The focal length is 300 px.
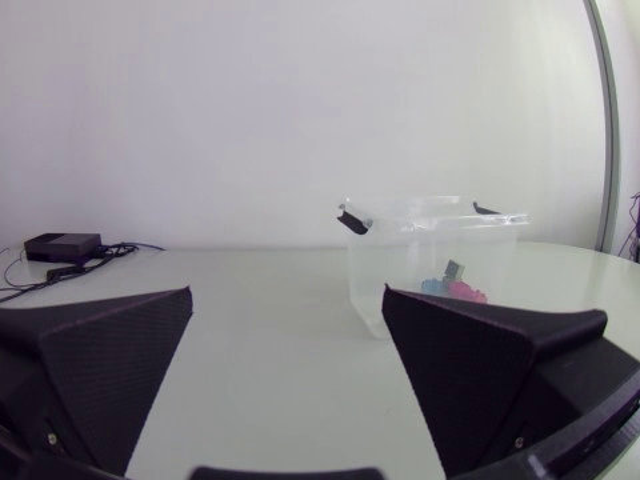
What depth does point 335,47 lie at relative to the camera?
684 millimetres

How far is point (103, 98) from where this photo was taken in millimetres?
629

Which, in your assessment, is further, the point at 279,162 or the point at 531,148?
the point at 531,148

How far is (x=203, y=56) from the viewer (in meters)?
0.645

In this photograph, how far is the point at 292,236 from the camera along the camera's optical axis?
814 mm

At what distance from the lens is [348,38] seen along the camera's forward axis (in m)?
0.680

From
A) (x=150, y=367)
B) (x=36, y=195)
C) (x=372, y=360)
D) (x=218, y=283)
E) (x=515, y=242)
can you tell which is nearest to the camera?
(x=150, y=367)

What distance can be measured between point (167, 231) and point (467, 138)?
3.013 ft

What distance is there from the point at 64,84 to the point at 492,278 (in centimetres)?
119.6

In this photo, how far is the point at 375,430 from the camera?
0.255m

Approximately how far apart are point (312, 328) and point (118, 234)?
672 mm

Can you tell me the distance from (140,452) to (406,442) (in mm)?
249

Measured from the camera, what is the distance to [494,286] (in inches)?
17.27

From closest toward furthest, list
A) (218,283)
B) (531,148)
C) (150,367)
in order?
(150,367), (218,283), (531,148)

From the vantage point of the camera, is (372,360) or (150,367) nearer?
(150,367)

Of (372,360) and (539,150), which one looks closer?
(372,360)

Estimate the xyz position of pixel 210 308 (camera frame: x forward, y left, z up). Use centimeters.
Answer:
(48.4, 18.5, -12.0)

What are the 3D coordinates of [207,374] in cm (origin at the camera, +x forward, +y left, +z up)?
(32.4, 13.2, -16.6)

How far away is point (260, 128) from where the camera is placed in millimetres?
723

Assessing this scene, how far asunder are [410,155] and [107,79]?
2.955 feet

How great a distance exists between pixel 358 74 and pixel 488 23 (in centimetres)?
54.8

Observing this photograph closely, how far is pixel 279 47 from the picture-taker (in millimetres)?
667

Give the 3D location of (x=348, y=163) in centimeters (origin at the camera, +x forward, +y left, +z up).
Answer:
(77.7, -7.8, 20.1)
